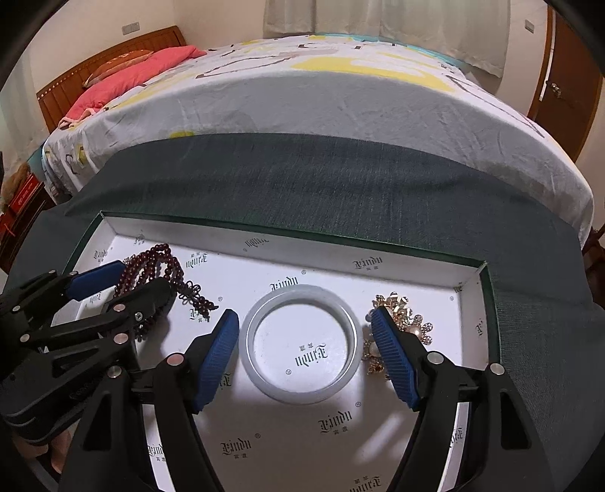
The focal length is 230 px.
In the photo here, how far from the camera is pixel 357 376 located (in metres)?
0.118

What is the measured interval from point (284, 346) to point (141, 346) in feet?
0.350

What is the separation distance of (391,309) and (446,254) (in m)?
0.048

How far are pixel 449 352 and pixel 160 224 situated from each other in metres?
0.229

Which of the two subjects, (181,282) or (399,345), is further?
(181,282)

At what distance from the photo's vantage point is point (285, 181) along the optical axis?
23.3 centimetres

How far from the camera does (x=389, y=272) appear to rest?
5.66 inches

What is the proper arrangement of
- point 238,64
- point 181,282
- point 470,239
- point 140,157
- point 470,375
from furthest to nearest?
point 238,64 → point 140,157 → point 470,239 → point 181,282 → point 470,375

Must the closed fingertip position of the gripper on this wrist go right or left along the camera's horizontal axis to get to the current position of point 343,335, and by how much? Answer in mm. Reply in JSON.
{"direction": "right", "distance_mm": 22}

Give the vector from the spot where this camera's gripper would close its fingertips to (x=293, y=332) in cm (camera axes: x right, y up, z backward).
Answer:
(-0.8, -1.1, -0.5)

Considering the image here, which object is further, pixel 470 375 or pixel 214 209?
pixel 214 209

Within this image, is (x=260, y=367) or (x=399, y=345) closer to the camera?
(x=399, y=345)

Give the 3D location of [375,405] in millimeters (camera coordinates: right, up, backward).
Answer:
(40, -86, -107)

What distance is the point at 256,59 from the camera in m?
0.437

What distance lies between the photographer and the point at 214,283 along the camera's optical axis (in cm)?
15.5

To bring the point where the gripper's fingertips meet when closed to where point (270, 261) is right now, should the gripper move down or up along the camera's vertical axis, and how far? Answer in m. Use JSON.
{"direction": "up", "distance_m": 0.031}

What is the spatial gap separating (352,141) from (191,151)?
233mm

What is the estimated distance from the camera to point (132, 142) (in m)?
0.383

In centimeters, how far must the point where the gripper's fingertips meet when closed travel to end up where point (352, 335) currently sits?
2.9

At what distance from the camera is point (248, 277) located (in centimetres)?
15.6

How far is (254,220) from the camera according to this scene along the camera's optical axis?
20.8 centimetres

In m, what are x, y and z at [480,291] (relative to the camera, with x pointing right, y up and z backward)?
(0.111, -0.024, -0.115)

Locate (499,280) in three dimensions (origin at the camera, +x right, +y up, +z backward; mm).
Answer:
(174, -24, -152)

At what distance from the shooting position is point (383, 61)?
0.343m

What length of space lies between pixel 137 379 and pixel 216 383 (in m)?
0.033

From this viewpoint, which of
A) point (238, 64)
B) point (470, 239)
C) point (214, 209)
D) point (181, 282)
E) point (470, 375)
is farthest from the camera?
point (238, 64)

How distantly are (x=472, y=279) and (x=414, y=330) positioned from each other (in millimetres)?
57
